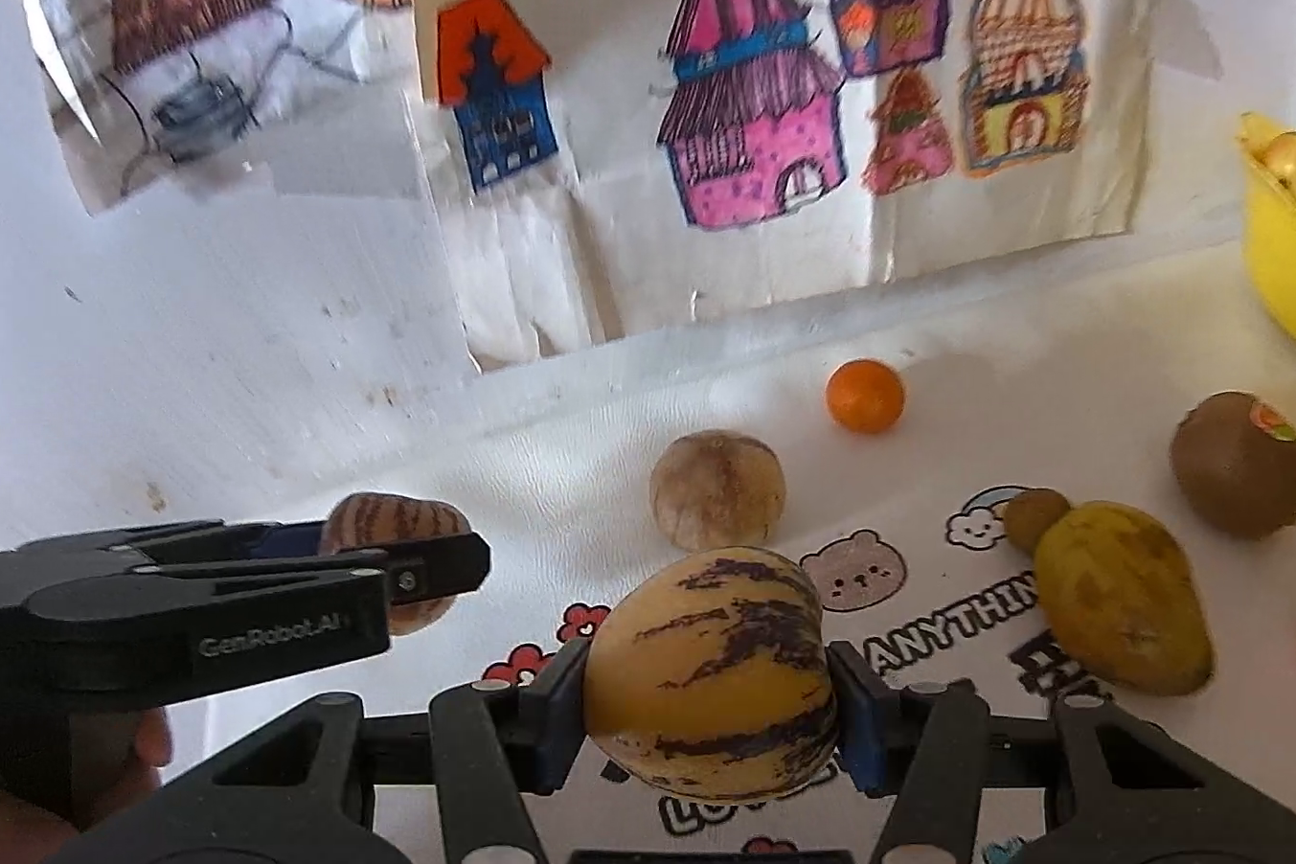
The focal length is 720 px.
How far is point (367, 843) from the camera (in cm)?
5.5
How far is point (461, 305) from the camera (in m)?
0.274
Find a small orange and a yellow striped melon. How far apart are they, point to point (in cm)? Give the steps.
Small orange: pixel (864, 394), depth ~ 29.5 cm
Yellow striped melon: pixel (710, 696), depth ~ 10.8 cm
Gap in the image plane ~ 9.6 cm
Depth gap = 29.5 - 10.8 = 18.7 cm
Distance = sqrt(gap in the image plane**2 + depth gap**2) = sqrt(9.6**2 + 18.7**2) = 21.0 cm
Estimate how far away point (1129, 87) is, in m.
0.292
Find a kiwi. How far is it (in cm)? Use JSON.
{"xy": [1241, 467], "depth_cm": 21.9}
